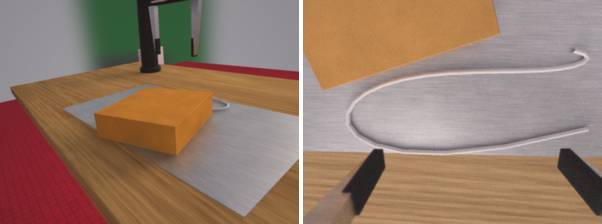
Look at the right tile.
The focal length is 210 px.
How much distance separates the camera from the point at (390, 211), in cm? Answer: 28.5 centimeters
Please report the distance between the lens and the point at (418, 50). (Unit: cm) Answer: 17.2 centimeters
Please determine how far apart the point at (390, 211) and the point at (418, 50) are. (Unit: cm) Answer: 22.5 centimeters
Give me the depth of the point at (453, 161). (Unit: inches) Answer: 10.3 inches
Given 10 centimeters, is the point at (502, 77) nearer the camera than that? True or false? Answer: false
